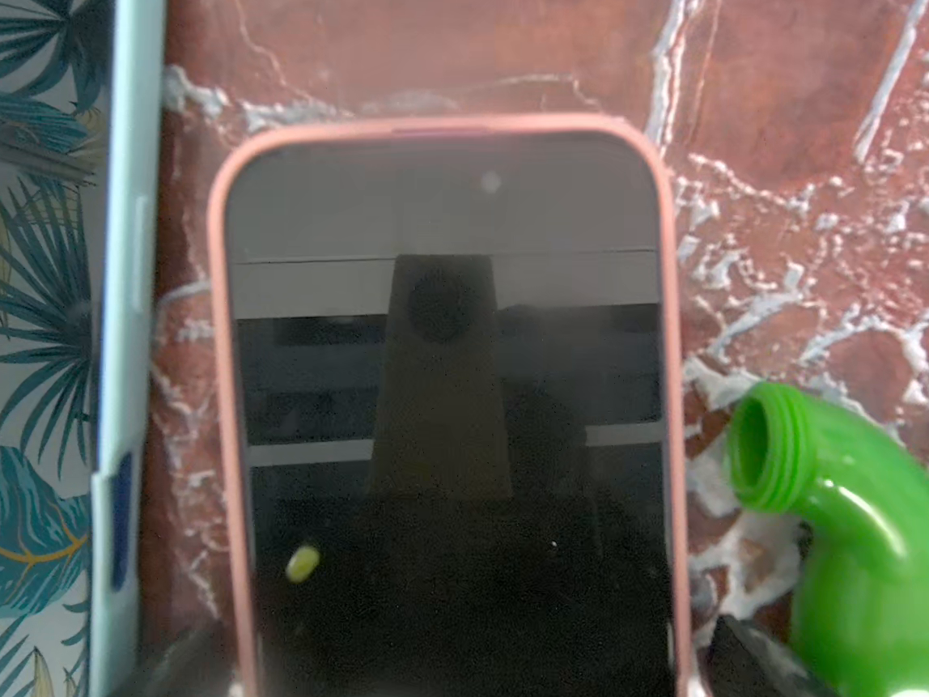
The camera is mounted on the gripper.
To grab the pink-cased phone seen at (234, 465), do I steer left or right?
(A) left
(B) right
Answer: A
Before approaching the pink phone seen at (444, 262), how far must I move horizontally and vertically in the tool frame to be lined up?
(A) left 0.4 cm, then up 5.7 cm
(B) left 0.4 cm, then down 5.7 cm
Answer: A
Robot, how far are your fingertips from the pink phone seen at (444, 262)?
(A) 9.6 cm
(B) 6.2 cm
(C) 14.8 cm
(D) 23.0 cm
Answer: B
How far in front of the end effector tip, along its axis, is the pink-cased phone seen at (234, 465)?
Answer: 1.0 cm.
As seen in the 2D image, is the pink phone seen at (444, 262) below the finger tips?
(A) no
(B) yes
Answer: A
